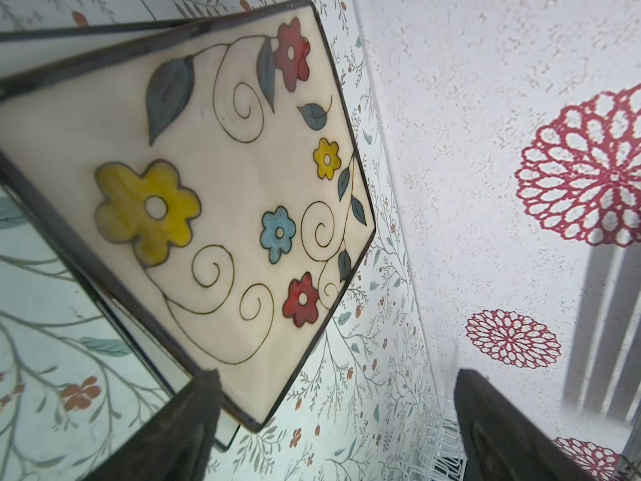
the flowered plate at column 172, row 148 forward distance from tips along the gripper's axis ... 83 mm
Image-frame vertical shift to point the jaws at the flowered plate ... up
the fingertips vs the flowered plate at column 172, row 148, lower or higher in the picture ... lower
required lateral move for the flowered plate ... left
